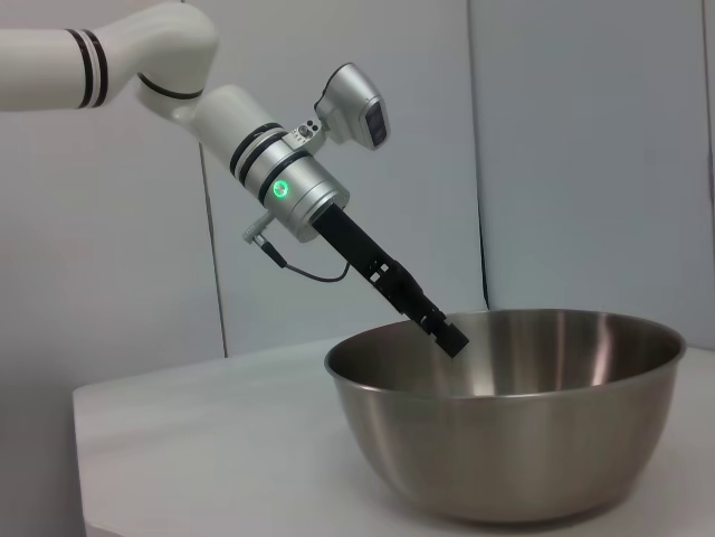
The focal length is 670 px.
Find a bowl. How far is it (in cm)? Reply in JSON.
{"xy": [532, 427], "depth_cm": 34.3}
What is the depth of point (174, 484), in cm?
48.6
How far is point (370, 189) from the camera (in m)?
0.940
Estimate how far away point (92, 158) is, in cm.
78.9
